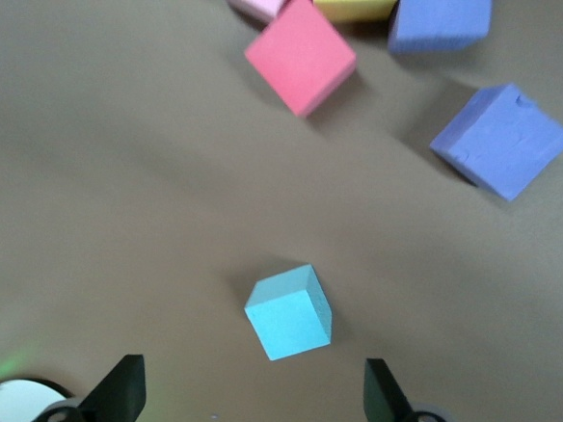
the blue block @ x=289, y=314 separation from fingertips (centimeters): 17.3
